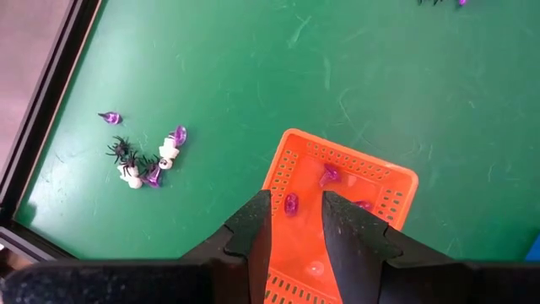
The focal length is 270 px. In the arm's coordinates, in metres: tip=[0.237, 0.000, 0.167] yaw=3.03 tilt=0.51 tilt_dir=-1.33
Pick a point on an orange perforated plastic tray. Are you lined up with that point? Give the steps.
Orange perforated plastic tray: pixel (377, 181)
Going straight down, the gripper lands at: (315, 194)
Offset right in the picture ≈ 0.060 m
Offset up in the picture ≈ 0.012 m
Picture right, in the arm's axes = (cos(yaw), sin(yaw)) = (cos(3.03), sin(3.03)) = (-0.994, 0.111)
Picture up, in the arm's axes = (-sin(yaw), cos(yaw)) = (-0.111, -0.994)
Move = offset right × picture right + offset up × picture up = 0.060 × (-0.994, 0.111) + 0.012 × (-0.111, -0.994) = (-0.061, -0.005) m
New position = tip + move = (0.237, 0.000) + (-0.061, -0.005) = (0.176, -0.005) m
Length of the move = √((-0.061)² + (-0.005)²) = 0.061 m
Lined up (within 0.02 m)? 0.061 ≥ 0.02, so no
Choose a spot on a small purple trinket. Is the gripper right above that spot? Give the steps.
Small purple trinket: pixel (291, 205)
Going straight down, the gripper lands at: (315, 194)
Offset right in the picture ≈ -0.024 m
Offset up in the picture ≈ -0.011 m
Picture right, in the arm's axes = (cos(yaw), sin(yaw)) = (cos(3.03), sin(3.03)) = (-0.994, 0.111)
Picture up, in the arm's axes = (-sin(yaw), cos(yaw)) = (-0.111, -0.994)
Move = offset right × picture right + offset up × picture up = -0.024 × (-0.994, 0.111) + (-0.011) × (-0.111, -0.994) = (0.025, 0.008) m
New position = tip + move = (0.237, 0.000) + (0.025, 0.008) = (0.262, 0.008) m
Length of the move = √(0.025² + 0.008²) = 0.026 m
Lined up (within 0.02 m)? 0.026 ≥ 0.02, so no
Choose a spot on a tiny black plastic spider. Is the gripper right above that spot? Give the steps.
Tiny black plastic spider: pixel (121, 149)
Going straight down, the gripper lands at: (315, 194)
Offset right in the picture ≈ -0.234 m
Offset up in the picture ≈ 0.054 m
Picture right, in the arm's axes = (cos(yaw), sin(yaw)) = (cos(3.03), sin(3.03)) = (-0.994, 0.111)
Picture up, in the arm's axes = (-sin(yaw), cos(yaw)) = (-0.111, -0.994)
Move = offset right × picture right + offset up × picture up = -0.234 × (-0.994, 0.111) + 0.054 × (-0.111, -0.994) = (0.227, -0.080) m
New position = tip + move = (0.237, 0.000) + (0.227, -0.080) = (0.464, -0.080) m
Length of the move = √(0.227² + (-0.080)²) = 0.241 m
Lined up (within 0.02 m)? 0.241 ≥ 0.02, so no
